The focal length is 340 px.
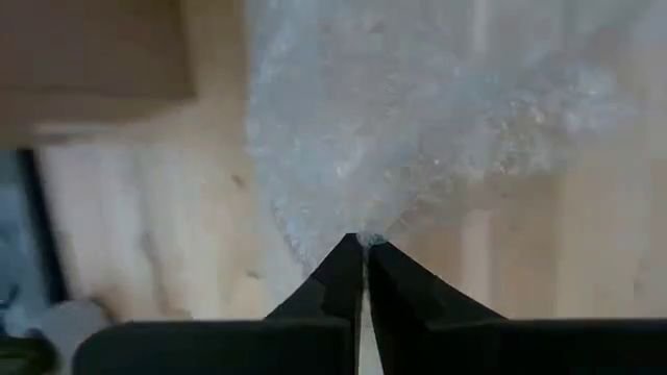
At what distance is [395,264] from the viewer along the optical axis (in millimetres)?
81

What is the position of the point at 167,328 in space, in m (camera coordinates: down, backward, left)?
(0.014, -0.034, 0.017)

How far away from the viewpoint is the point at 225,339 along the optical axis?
3.4 cm

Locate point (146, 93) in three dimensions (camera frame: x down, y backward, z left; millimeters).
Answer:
(-73, -244, 139)

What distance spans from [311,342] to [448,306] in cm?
3.6

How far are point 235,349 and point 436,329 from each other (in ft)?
0.106

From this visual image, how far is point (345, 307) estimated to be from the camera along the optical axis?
2.39 inches

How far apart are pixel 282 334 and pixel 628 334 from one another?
35 millimetres

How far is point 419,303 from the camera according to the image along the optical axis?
62 mm

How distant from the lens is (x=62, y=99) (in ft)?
0.661

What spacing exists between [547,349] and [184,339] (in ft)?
0.122

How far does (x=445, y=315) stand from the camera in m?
0.058

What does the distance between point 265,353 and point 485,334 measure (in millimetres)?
25

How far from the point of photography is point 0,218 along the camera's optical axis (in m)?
0.423

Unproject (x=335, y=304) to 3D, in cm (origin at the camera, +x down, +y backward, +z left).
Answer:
(2.0, -6.2, 0.0)

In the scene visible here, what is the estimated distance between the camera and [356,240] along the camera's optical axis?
0.325ft

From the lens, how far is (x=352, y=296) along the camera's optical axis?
66mm
